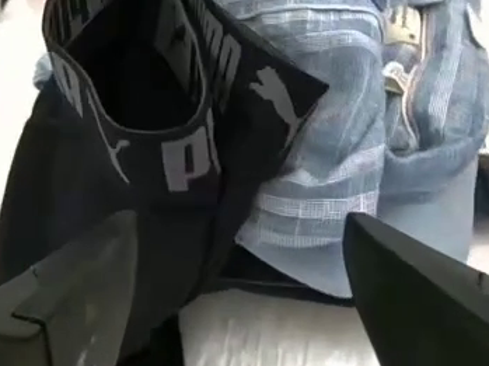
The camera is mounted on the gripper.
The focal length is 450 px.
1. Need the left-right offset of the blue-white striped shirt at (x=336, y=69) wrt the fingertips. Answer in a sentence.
Compared with the fingertips, the blue-white striped shirt at (x=336, y=69) sits off to the side by 5 cm right.
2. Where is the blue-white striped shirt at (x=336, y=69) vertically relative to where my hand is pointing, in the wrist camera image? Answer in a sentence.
In the wrist camera image, the vertical offset of the blue-white striped shirt at (x=336, y=69) from the gripper's pointing line is 2 cm up.
